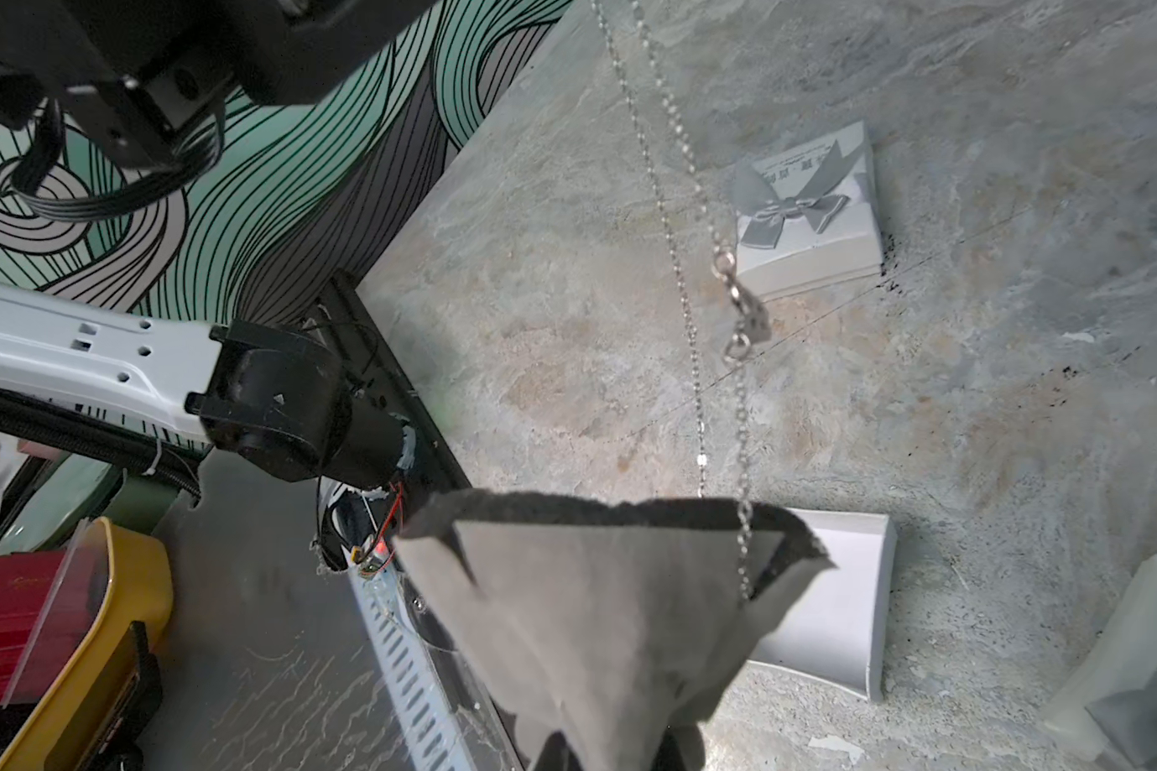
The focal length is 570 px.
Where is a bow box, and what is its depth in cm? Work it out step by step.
Location: (805, 193)
Edge pixels: (791, 150), (818, 286)
Size in pixels = √((818 − 791)² + (286 − 150)²) = 139 px
True size ≈ 7.8 cm
Depth = focal length × true size / size in pixels = 570 × 7.8 / 139 = 32.0 cm
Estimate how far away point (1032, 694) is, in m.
0.23
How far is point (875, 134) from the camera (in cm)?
35.5
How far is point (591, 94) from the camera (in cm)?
53.6
